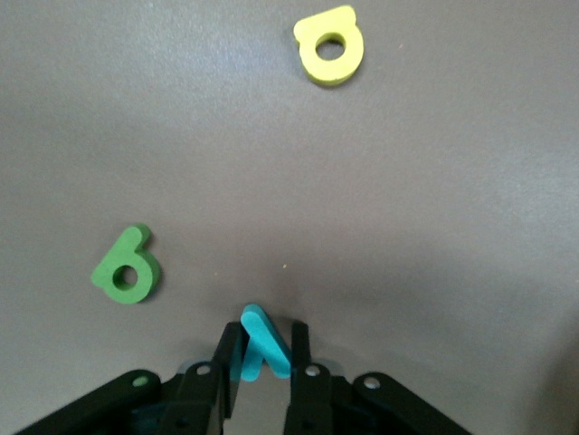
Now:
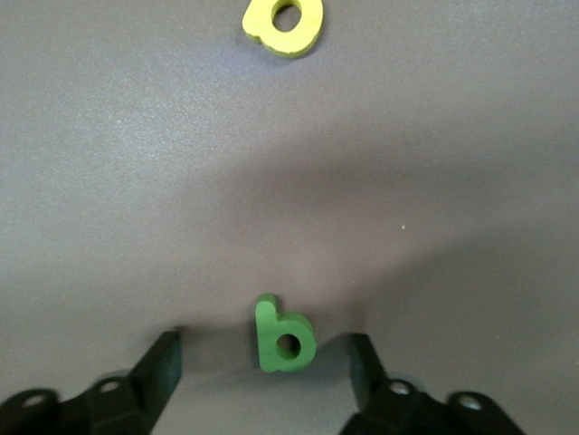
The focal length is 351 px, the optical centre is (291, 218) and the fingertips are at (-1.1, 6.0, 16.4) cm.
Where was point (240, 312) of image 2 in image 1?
[114, 222]
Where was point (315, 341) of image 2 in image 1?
[148, 290]
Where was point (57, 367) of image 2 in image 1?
out of view
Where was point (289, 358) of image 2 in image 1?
[118, 287]
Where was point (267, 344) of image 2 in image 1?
[111, 262]
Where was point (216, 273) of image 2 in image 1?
[123, 178]
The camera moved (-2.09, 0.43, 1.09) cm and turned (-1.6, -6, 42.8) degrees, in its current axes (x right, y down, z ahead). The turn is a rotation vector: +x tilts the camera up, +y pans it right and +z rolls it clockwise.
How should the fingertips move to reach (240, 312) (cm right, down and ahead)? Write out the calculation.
Same point in image 1: (114, 222)
Lens distortion: small
With the camera's turn undone = (114, 222) rotated by (1.6, 6, -42.8) degrees = (199, 314)
Disparity in x = 199 - 240 = -41 px
Pixels from centre = 199 - 291 = -92 px
Depth = (focal length * move right - pixels from centre * move ahead) / disparity = (351 * (-2.09) - (-92) * 1.09) / (-41) = (-733.59 - (-100.28)) / (-41) = -633.31 / (-41) = 15.4 cm
Right of the camera = (x - centre x) * depth / focal length = (240 - 291) * 15.4 / 351 = -2.2 cm
Down from the camera = (y - centre y) * depth / focal length = (312 - 218) * 15.4 / 351 = 4.1 cm
Offset = (right, down, depth) - fingertips = (-2.2, 4.1, 15.4) - (-1.1, 6.0, 16.4) = (-1.1, -1.9, -1.0) cm
Is that point where the fingertips would close? no
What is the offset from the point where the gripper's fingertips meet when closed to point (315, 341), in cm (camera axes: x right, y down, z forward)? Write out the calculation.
Same point in image 1: (148, 290)
Lens distortion: small
With the camera's turn undone = (148, 290) rotated by (1.6, 6, -42.8) degrees = (266, 341)
Disparity in x = 266 - 315 = -49 px
Pixels from centre = 266 - 291 = -25 px
Depth = (focal length * move right - pixels from centre * move ahead) / disparity = (351 * (-2.09) - (-25) * 1.09) / (-49) = (-733.59 - (-27.25)) / (-49) = -706.34 / (-49) = 14.4 cm
Right of the camera = (x - centre x) * depth / focal length = (315 - 291) * 14.4 / 351 = 1.0 cm
Down from the camera = (y - centre y) * depth / focal length = (341 - 218) * 14.4 / 351 = 5.0 cm
Offset = (right, down, depth) - fingertips = (1.0, 5.0, 14.4) - (-1.1, 6.0, 16.4) = (2.1, -1.0, -2.0) cm
Is that point where the fingertips would close? maybe
